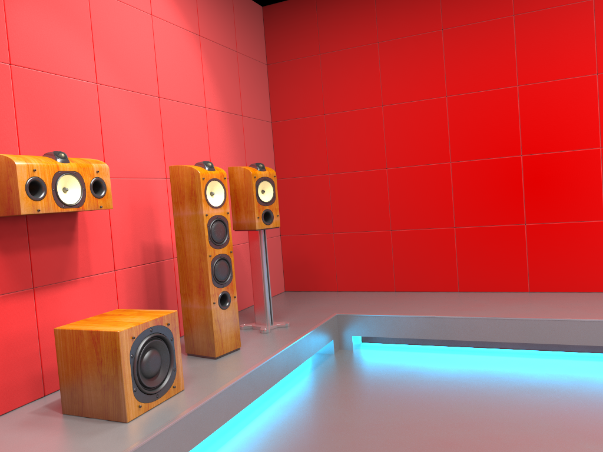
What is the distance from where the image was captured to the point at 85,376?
208 cm

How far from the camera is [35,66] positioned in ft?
7.95

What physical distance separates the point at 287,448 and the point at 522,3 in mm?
3341

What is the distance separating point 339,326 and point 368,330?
0.21 m

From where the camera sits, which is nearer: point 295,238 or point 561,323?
point 561,323

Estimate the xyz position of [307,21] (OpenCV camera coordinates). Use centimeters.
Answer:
(5, -171, 437)

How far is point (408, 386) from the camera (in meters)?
2.84

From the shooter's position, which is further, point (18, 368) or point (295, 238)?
point (295, 238)

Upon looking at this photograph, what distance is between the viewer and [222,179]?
283cm

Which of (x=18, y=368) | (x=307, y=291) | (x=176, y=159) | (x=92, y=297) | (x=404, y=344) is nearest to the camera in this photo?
(x=18, y=368)

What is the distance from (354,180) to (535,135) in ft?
4.57

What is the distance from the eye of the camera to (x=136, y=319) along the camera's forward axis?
2.19 metres

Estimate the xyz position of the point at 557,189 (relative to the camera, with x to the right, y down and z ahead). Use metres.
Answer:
(1.81, -0.26, 3.70)

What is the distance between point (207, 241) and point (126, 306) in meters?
0.62

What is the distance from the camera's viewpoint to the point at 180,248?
2827mm

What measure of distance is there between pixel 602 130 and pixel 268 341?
8.71 feet

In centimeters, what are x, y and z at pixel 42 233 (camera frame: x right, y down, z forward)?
(-120, 3, 241)

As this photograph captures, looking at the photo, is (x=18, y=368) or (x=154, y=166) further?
(x=154, y=166)

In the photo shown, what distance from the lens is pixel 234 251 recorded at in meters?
3.91

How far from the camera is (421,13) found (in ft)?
13.1

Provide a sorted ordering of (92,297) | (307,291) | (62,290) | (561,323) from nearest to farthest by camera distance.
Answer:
1. (62,290)
2. (92,297)
3. (561,323)
4. (307,291)

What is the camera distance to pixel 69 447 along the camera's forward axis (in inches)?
72.3

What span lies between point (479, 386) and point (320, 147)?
2374 millimetres
